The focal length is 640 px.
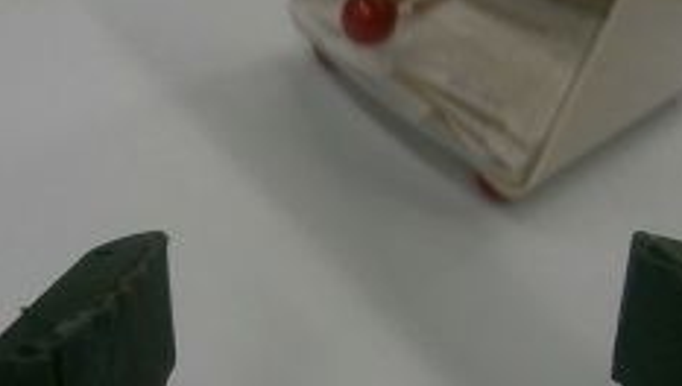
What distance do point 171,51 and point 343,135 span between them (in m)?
0.08

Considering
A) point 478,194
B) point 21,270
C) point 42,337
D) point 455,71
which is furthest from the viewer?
point 478,194

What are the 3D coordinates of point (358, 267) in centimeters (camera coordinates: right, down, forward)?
(0.5, 2.4, 20.1)

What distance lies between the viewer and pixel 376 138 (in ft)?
0.81

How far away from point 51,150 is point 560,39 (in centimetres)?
17.0

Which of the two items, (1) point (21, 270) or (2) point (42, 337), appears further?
(1) point (21, 270)

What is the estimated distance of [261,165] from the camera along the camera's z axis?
227 millimetres

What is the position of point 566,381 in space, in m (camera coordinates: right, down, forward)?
(0.066, 0.055, 0.184)

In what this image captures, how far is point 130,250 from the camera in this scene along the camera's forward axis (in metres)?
0.09

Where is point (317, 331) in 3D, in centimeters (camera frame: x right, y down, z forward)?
(-0.7, 4.1, 18.3)

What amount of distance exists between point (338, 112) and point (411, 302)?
91mm

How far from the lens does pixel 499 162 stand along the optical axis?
0.20 m

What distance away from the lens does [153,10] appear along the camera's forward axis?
0.943 feet

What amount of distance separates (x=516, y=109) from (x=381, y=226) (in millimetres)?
58

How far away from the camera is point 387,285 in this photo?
0.20m

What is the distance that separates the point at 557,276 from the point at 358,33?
10.5 cm

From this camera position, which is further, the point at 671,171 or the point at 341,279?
the point at 671,171

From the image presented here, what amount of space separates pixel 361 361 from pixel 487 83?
0.09 meters

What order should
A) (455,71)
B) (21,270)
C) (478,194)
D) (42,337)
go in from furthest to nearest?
1. (478,194)
2. (455,71)
3. (21,270)
4. (42,337)

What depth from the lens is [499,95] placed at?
7.82 inches

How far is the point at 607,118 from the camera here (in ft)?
0.70

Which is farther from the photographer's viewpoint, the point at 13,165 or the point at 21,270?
the point at 13,165

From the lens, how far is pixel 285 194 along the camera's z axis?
8.62 inches
